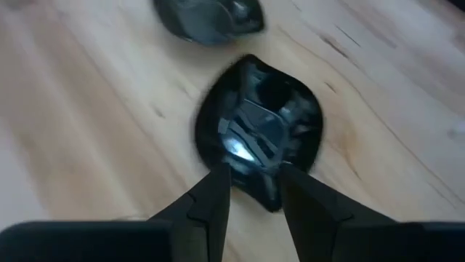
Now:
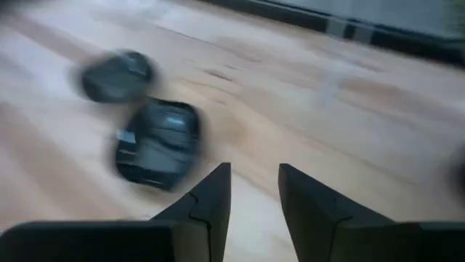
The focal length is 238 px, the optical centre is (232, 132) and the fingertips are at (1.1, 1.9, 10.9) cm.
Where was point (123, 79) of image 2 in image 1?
[212, 13]
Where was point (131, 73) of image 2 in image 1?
[225, 5]
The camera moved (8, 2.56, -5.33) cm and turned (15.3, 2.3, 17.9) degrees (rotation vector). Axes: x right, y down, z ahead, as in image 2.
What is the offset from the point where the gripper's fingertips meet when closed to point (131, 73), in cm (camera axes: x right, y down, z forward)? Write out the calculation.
Match in image 1: (225, 5)
Lens distortion: small
Without the rotation = (225, 5) rotated by (-15.3, -2.3, -17.9) degrees = (191, 85)
Parallax in x = 191 - 131 = 60 px
Pixels from centre = 191 - 232 = -41 px
Depth = (focal length * move right - pixels from centre * move ahead) / parallax = (238 * 8 - (-41) * (-5.33)) / 60 = (1904 - 218.53) / 60 = 1685.47 / 60 = 28.1 cm
Right of the camera = (x - centre x) * depth / focal length = (131 - 232) * 28.1 / 238 = -11.9 cm
Down from the camera = (y - centre y) * depth / focal length = (73 - 132) * 28.1 / 238 = -7.0 cm
Offset = (right, down, depth) - fingertips = (-11.9, -7.0, 28.1) - (1.1, 1.9, 10.9) = (-13.0, -8.9, 17.2) cm
Between the fingers? no
